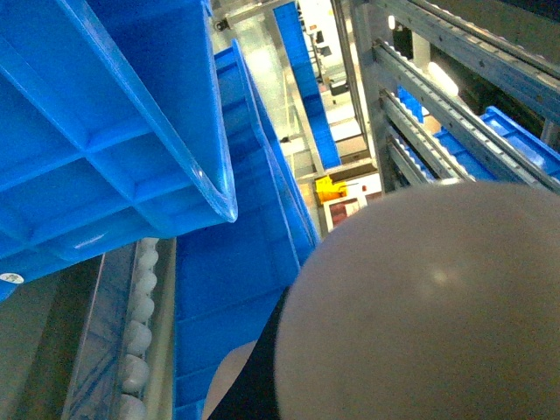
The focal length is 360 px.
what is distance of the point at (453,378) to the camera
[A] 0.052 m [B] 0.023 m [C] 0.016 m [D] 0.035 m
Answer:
[A] 0.052 m
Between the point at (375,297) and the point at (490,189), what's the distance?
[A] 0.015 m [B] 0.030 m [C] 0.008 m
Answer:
[B] 0.030 m
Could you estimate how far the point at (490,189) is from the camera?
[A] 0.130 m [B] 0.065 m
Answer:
[B] 0.065 m
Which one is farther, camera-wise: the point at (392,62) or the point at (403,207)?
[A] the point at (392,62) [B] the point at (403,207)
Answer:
[A] the point at (392,62)
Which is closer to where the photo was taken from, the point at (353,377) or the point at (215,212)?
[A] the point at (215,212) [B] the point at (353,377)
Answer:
[B] the point at (353,377)
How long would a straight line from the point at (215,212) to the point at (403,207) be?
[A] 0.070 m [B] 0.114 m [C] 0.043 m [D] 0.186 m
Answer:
[B] 0.114 m
